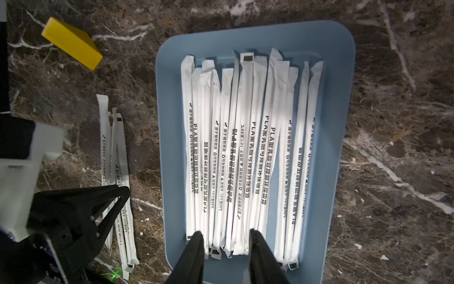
From where the picture was taken, the light blue storage box at <270, 37> is about 15.3 cm away.
The width of the yellow block at <71, 43> is 3.6 cm.
Checking the loose straws at <115, 159> against the packed straws at <245, 148>, the one with less depth is the packed straws.
As the crow flies, the yellow block at <71, 43> to the packed straws at <245, 148> is 26.6 cm.
